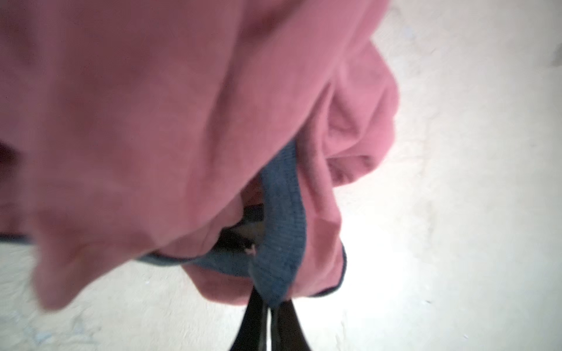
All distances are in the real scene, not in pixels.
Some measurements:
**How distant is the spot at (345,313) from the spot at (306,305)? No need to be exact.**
About 30 mm

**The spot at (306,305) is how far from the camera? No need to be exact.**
About 135 mm

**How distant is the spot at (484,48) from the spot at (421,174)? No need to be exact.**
About 88 mm

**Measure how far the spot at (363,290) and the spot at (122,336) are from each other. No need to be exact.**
About 162 mm

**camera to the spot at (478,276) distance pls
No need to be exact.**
About 145 mm

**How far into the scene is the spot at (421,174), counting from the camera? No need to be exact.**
About 134 mm

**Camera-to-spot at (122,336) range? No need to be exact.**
About 127 mm

